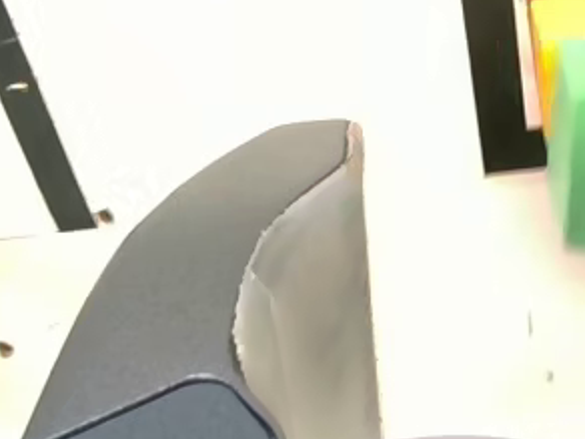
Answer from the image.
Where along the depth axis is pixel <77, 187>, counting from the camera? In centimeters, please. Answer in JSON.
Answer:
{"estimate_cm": 34.4}
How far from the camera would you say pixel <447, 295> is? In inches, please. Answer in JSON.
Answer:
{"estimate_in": 13.3}
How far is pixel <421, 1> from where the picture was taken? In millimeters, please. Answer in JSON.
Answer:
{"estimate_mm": 275}
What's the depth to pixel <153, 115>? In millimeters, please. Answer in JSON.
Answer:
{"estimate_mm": 319}
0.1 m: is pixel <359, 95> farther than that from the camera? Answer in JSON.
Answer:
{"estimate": true}
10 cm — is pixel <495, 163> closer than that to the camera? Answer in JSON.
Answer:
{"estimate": false}
